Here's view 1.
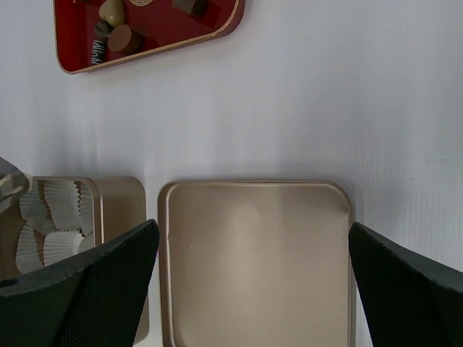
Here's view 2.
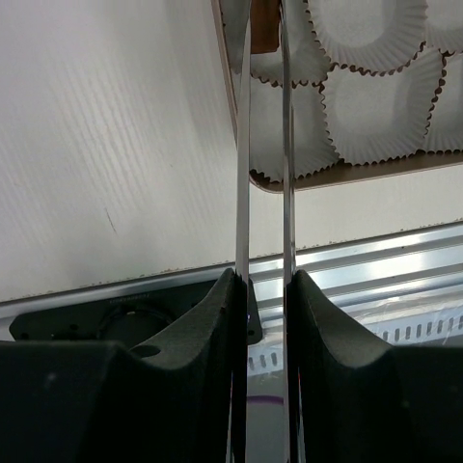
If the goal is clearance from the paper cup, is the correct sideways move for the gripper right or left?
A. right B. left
B. left
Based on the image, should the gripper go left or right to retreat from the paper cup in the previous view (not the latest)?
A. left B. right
B. right
